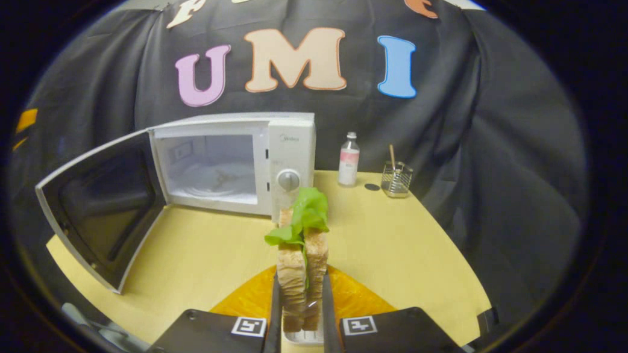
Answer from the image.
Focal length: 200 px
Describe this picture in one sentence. A gripper holds a sandwich with green lettuce over a light yellow table, with an open white microwave, a bottle and a small wire holder in front of a dark curtain with colourful letters.
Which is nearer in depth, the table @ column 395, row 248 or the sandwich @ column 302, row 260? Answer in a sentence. Comparing the table @ column 395, row 248 and the sandwich @ column 302, row 260, the smaller distance from the camera belongs to the sandwich.
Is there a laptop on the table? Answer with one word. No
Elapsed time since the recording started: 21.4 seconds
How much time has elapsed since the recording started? 21.4 seconds
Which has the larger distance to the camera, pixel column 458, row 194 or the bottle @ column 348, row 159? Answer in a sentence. Of pixel column 458, row 194 and the bottle @ column 348, row 159, the more distant from the viewpoint is pixel column 458, row 194.
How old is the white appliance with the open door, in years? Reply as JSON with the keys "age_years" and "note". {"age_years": null, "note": "The photo does not show how old the appliance is."}
